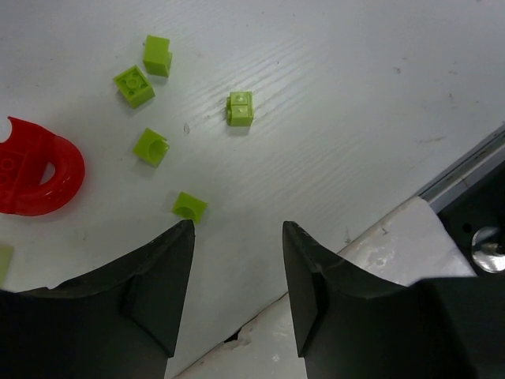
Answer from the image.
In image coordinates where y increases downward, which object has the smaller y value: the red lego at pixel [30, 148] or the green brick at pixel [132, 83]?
the green brick

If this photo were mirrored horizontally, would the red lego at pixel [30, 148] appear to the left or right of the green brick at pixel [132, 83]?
right

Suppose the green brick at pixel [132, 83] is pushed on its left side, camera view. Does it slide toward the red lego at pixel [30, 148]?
no

